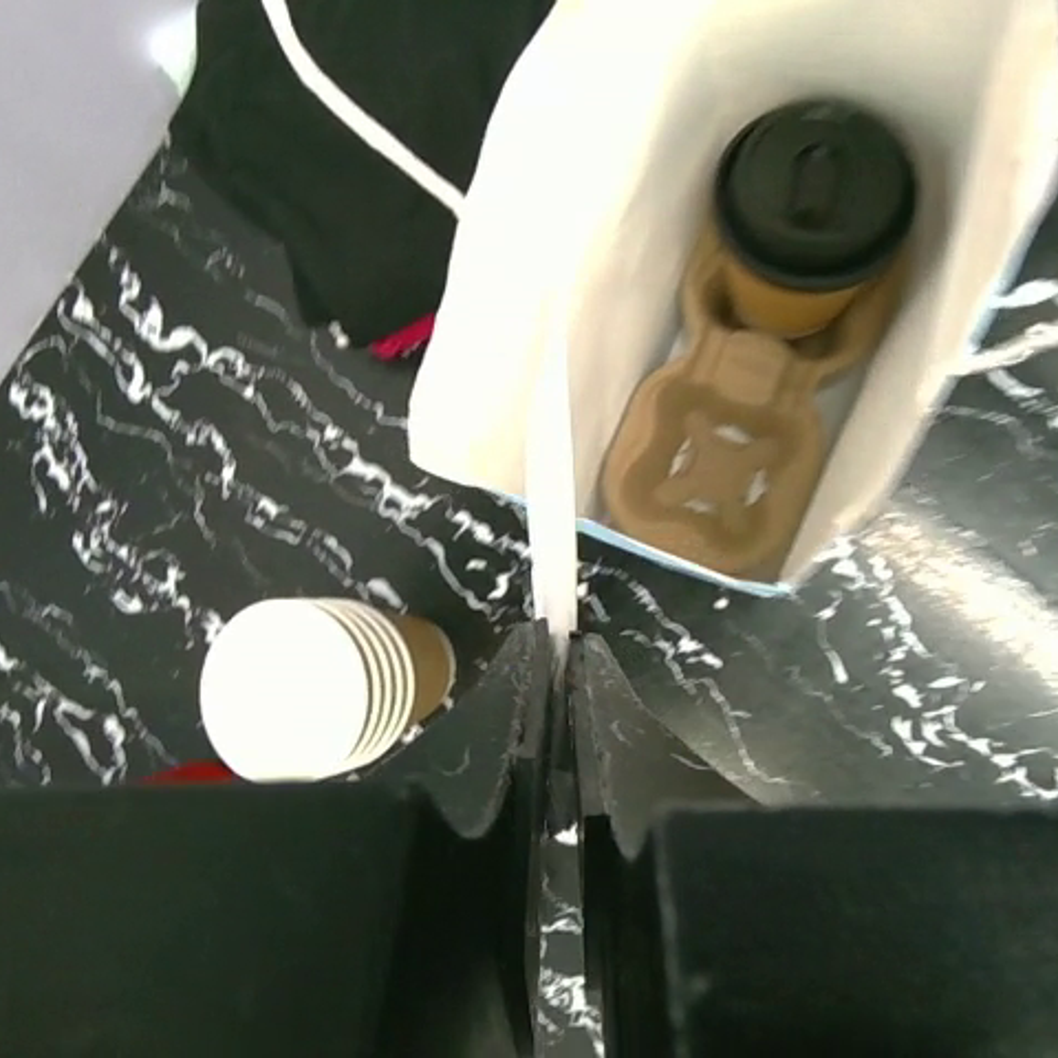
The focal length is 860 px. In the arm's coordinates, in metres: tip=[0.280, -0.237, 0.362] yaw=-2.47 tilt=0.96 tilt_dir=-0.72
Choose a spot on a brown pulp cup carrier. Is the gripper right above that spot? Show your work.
Brown pulp cup carrier: pixel (715, 461)
Where the gripper would land: (723, 618)
Offset right in the picture ~ -0.004 m
Offset up in the picture ~ 0.089 m
Picture right, in the arm's axes = (cos(yaw), sin(yaw)) = (cos(-2.47), sin(-2.47)) = (-0.783, -0.622)
Picture up, in the arm's axes = (-sin(yaw), cos(yaw)) = (0.622, -0.783)
Move = offset right * picture right + offset up * picture up = -0.004 * (-0.783, -0.622) + 0.089 * (0.622, -0.783) = (0.058, -0.067) m
Target = tip + move = (0.280, -0.237) + (0.058, -0.067) = (0.338, -0.304) m
Distance to move = sqrt(0.058**2 + (-0.067)**2) = 0.089 m
Lined up (within 0.02 m)? 0.089 >= 0.02, so no
